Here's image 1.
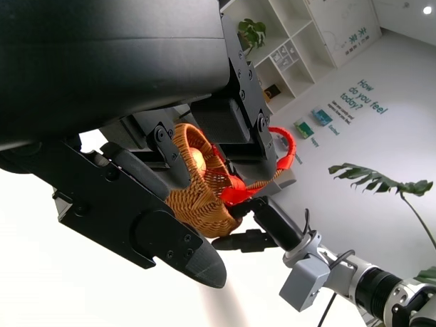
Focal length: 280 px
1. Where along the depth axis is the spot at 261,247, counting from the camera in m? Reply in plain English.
The distance from the camera to the spot at 261,247 is 0.40m.
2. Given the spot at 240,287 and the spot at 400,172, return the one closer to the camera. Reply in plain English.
Between the spot at 240,287 and the spot at 400,172, the one that comes first in depth is the spot at 240,287.
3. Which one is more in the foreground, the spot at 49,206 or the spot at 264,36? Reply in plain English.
The nearer to the camera, of the spot at 49,206 and the spot at 264,36, is the spot at 49,206.
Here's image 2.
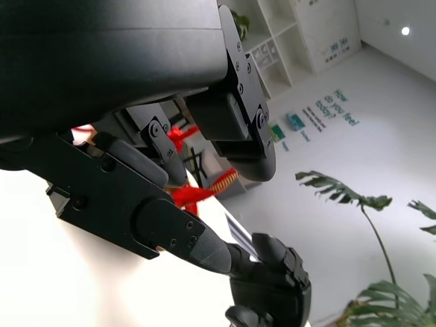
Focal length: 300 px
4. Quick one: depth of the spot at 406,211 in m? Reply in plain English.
Relative to the camera, the spot at 406,211 sits at a depth of 2.51m.
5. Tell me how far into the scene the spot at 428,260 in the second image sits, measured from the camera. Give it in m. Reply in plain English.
The camera is separated from the spot at 428,260 in the second image by 2.26m.
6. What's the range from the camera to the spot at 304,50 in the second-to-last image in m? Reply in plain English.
The spot at 304,50 in the second-to-last image sits 3.78m from the camera.
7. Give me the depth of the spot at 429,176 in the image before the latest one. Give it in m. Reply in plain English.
Along the camera's viewing axis, the spot at 429,176 in the image before the latest one is 2.45m out.
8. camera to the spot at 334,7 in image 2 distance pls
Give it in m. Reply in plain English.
The distance between the lens and the spot at 334,7 in image 2 is 3.49m.
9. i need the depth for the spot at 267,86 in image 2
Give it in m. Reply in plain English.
From the look of it, the spot at 267,86 in image 2 is 4.15m from the camera.
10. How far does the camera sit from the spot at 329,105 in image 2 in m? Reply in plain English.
The camera is separated from the spot at 329,105 in image 2 by 3.52m.
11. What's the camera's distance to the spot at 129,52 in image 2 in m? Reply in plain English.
The camera depth at the spot at 129,52 in image 2 is 0.06m.
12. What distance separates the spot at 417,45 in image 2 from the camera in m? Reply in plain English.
Along the camera's viewing axis, the spot at 417,45 in image 2 is 2.96m out.
